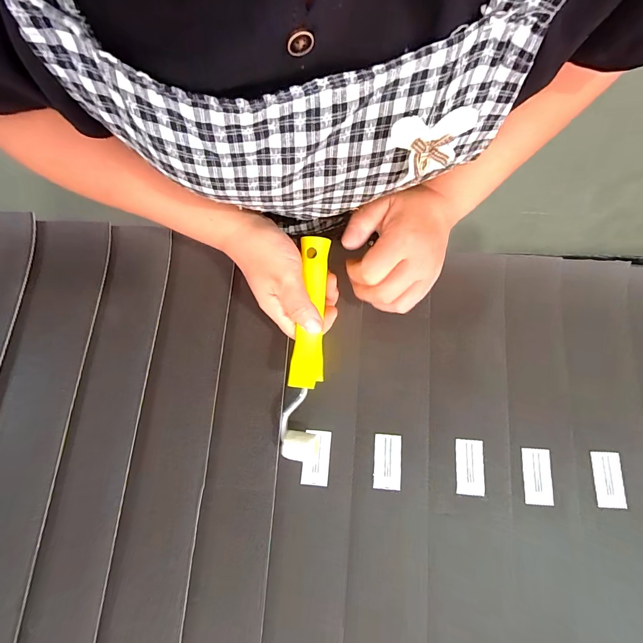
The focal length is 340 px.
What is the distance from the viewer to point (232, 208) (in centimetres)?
28.0

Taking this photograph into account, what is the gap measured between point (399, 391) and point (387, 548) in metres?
0.144

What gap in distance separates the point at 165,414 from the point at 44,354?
5.88 inches

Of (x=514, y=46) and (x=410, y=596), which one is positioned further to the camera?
(x=410, y=596)

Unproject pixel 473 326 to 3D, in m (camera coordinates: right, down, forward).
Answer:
(0.161, 0.005, 0.366)

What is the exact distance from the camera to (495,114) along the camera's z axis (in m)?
0.202

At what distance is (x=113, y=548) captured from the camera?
31.9 centimetres

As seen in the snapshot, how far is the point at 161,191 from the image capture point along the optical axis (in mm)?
279

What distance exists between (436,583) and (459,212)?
1.133 ft

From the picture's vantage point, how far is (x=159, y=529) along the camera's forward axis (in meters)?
0.324

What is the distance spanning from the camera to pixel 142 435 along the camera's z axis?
34.2 centimetres

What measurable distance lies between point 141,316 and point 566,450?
1.500 feet

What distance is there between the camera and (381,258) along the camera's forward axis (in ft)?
0.937

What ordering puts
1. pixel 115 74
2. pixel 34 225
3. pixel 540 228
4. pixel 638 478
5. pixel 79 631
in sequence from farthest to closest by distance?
pixel 540 228 > pixel 34 225 > pixel 638 478 > pixel 79 631 > pixel 115 74

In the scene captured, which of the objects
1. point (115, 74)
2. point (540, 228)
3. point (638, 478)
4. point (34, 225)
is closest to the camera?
point (115, 74)

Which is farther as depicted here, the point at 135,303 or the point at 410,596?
the point at 135,303

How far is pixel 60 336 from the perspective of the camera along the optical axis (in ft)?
1.212

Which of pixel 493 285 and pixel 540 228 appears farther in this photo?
pixel 540 228

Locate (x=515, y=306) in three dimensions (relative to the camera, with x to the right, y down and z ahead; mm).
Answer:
(209, -16, 372)

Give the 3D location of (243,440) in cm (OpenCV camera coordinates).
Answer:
(-7.7, 11.8, 34.1)

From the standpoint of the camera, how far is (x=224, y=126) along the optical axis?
7.02 inches

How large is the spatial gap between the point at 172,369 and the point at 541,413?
0.380 meters

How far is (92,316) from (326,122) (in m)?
0.330
